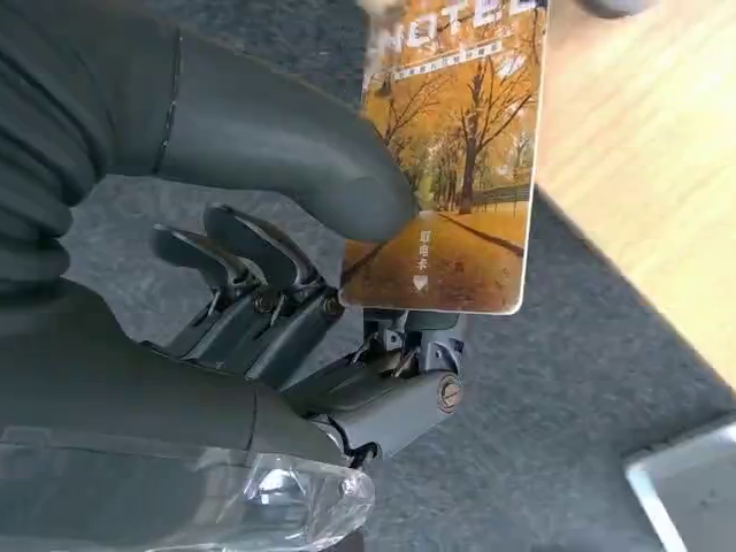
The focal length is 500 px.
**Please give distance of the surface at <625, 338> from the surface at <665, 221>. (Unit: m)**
Roughly 0.945 metres

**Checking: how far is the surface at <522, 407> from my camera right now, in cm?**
Roughly 107.0 centimetres

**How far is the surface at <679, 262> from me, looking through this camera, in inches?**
Roughly 6.3 inches

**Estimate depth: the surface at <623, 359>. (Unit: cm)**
Roughly 99.9 centimetres

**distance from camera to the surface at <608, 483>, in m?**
Roughly 1.120 metres

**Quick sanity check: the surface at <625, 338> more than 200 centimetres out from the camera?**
No

